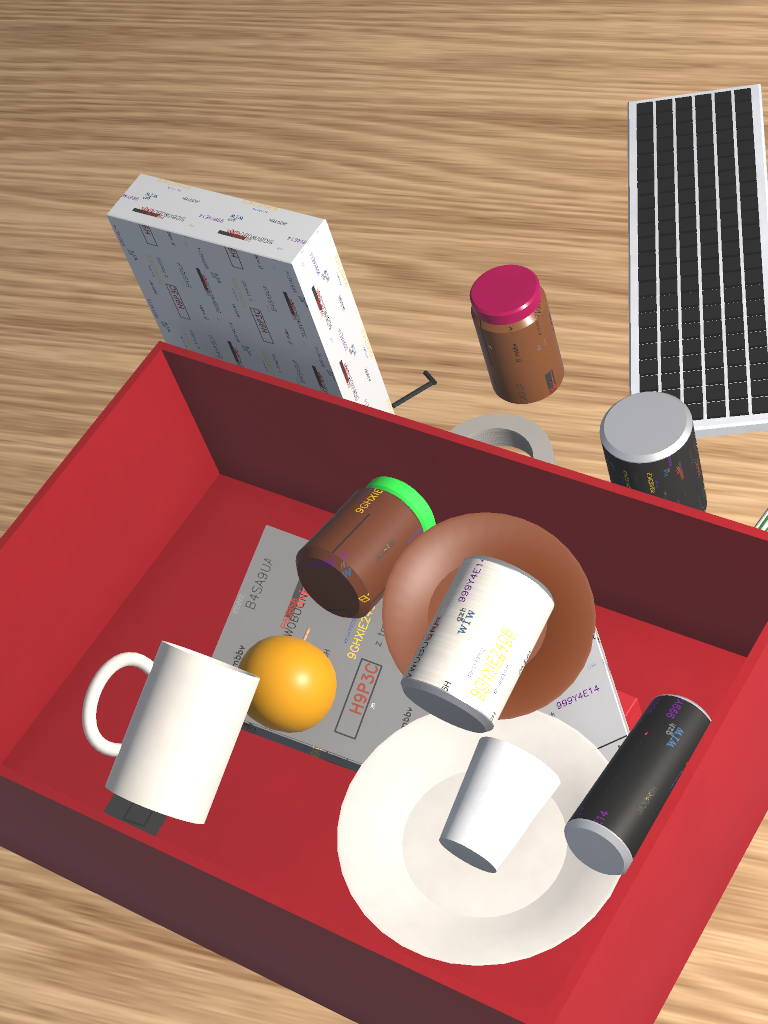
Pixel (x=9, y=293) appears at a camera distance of 7 feet.
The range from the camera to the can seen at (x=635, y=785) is 5 feet.
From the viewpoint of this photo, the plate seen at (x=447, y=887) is 5 feet away.
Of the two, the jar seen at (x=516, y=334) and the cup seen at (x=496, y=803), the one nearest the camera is the cup.
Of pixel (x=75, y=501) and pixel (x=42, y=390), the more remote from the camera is pixel (x=42, y=390).
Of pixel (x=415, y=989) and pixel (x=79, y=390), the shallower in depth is pixel (x=415, y=989).
